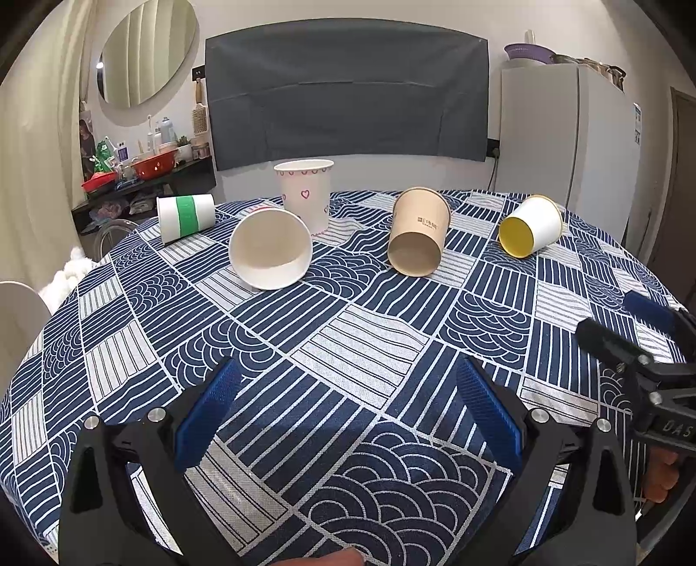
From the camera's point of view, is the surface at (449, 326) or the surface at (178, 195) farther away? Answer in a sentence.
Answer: In this photo, of the surface at (178, 195) and the surface at (449, 326), the more distant one is the surface at (178, 195).
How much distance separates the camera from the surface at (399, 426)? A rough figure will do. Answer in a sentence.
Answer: By my estimate, the surface at (399, 426) is 0.13 m from the camera.
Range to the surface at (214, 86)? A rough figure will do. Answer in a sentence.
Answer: From the viewpoint of this photo, the surface at (214, 86) is 0.74 m away.
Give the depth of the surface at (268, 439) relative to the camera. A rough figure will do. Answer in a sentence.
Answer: Looking through the camera, the surface at (268, 439) is about 0.12 m away.
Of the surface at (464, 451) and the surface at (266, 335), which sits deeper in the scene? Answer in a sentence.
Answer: From the camera's viewpoint, the farther of the surface at (464, 451) and the surface at (266, 335) is the surface at (266, 335).
